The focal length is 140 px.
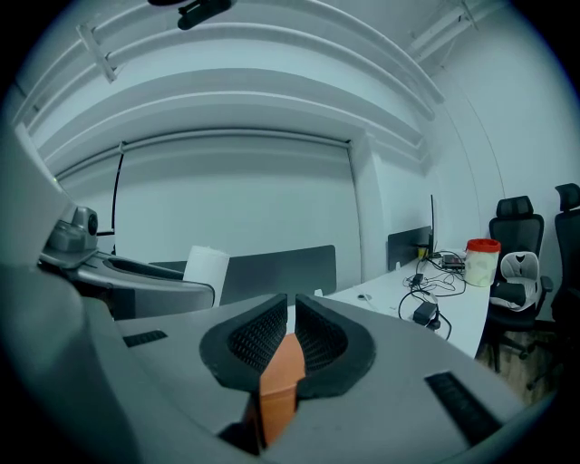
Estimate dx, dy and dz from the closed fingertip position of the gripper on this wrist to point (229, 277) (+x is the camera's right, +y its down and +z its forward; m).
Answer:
(-0.229, 0.139, 0.381)

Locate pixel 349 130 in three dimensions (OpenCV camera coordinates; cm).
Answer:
(45.4, -75.3, 88.2)

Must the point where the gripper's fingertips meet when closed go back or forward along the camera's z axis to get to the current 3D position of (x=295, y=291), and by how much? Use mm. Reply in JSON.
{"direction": "forward", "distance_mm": 457}

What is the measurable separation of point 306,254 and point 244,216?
1.427ft

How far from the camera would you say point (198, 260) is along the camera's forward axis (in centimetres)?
10.9

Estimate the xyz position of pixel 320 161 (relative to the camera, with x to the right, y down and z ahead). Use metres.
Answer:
(0.222, -0.496, 0.951)

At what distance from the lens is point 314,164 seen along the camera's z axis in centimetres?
93.3

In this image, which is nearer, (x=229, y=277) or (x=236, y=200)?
(x=229, y=277)

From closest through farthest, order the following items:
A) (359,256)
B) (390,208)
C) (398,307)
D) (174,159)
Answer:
1. (398,307)
2. (174,159)
3. (390,208)
4. (359,256)

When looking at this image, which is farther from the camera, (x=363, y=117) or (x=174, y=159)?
(x=363, y=117)

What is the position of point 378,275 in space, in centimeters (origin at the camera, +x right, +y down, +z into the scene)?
(62.0, 33.2, 84.5)

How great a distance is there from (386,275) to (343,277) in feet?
1.006

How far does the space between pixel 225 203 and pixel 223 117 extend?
1.799 ft

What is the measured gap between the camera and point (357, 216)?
1012mm

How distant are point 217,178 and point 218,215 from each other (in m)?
0.231

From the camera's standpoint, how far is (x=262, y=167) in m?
0.827

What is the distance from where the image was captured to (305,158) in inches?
36.14

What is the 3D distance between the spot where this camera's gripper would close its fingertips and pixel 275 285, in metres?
0.473

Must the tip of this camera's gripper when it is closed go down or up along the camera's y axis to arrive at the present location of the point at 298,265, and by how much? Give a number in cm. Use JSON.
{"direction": "down", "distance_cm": 10.9}

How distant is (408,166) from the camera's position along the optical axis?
1.030m

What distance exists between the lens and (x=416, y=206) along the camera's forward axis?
1016 millimetres

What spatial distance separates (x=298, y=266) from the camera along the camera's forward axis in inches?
22.52

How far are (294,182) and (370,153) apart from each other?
24.28 inches

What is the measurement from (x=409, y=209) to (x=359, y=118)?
0.877m

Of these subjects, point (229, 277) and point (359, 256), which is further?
point (359, 256)

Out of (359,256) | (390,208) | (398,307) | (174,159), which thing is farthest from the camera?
(359,256)

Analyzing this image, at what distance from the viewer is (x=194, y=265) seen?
10.8cm
